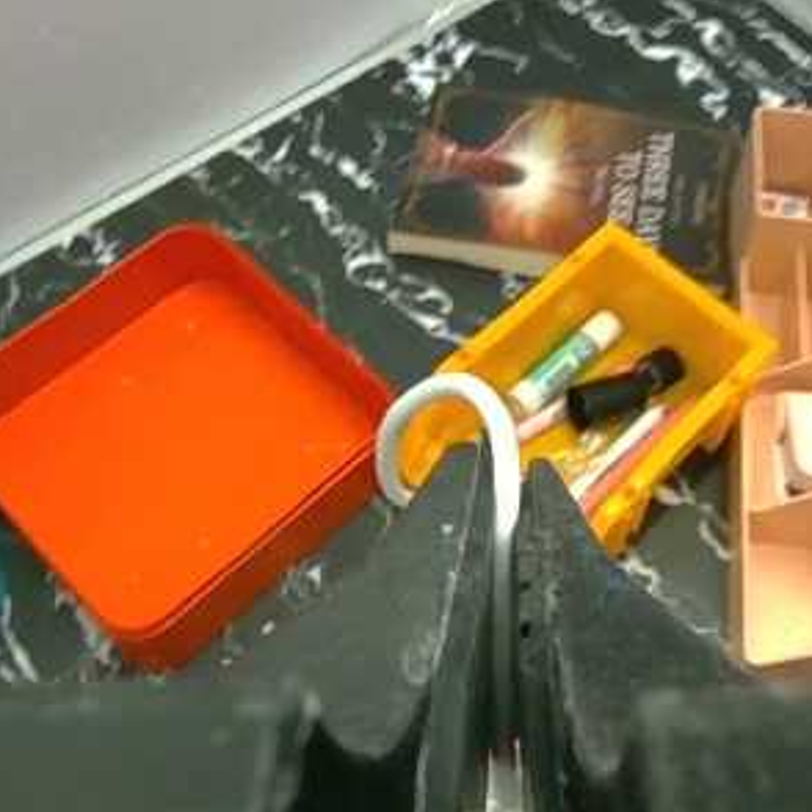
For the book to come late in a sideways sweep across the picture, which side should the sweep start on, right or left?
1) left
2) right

1

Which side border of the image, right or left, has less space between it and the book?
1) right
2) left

1

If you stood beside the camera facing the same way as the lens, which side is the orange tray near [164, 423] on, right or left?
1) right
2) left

2

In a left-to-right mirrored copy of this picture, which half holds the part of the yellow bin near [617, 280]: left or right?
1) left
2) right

1

